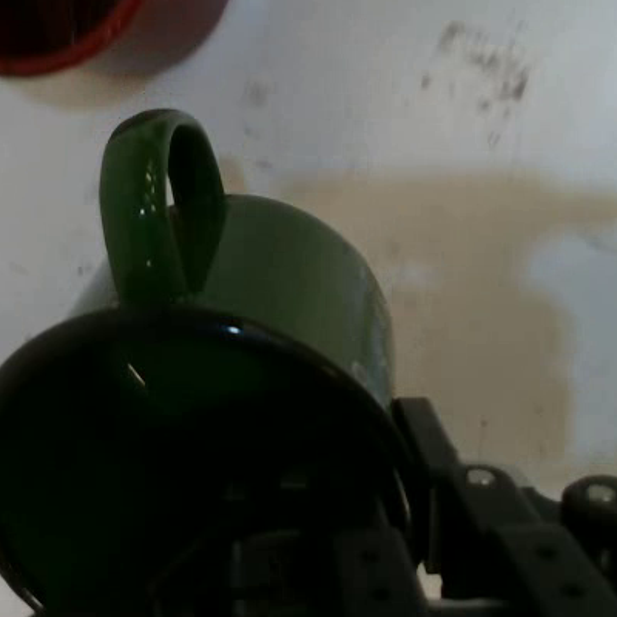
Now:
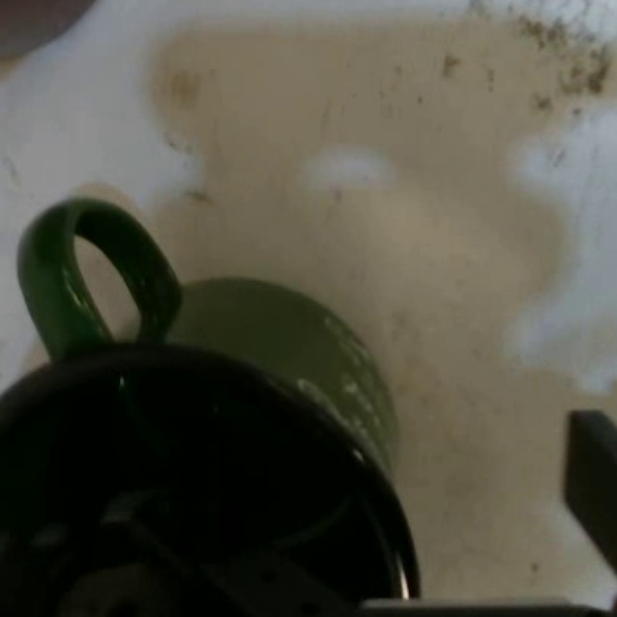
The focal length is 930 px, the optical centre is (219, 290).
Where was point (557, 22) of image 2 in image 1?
[493, 55]
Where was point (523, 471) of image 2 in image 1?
[474, 356]
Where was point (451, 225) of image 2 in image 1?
[426, 186]
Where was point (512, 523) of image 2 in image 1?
[467, 394]
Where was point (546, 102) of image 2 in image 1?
[487, 105]
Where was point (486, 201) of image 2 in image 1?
[449, 169]
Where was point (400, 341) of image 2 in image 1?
[392, 264]
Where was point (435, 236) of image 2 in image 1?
[416, 193]
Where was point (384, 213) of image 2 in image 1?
[383, 177]
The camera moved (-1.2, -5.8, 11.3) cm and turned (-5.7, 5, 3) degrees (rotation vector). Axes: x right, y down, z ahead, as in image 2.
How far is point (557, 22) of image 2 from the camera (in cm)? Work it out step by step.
In image 1: (493, 55)
Lens distortion: small
Without the rotation = (493, 55) rotated by (5.7, -5, -3) degrees = (399, -52)
Parallax in x = 399 - 557 = -158 px
Pixels from centre = 399 - 219 = 180 px
Depth = (focal length · move right - pixels from centre · move ahead) / parallax = (930 · (-1.2) - 180 · 11.3) / (-158) = (-1116 - 2034) / (-158) = -3150 / (-158) = 19.9 cm
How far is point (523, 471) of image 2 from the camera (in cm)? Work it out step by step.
In image 1: (474, 356)
Lens distortion: small
Without the rotation = (474, 356) rotated by (5.7, -5, -3) degrees = (389, 252)
Parallax in y = 252 - 471 = -219 px
Pixels from centre = 252 - 290 = -38 px
Depth = (focal length · move down - pixels from centre · move ahead) / parallax = (930 · (-5.8) - (-38) · 11.3) / (-219) = (-5394 - (-429.4)) / (-219) = -4964.6 / (-219) = 22.7 cm
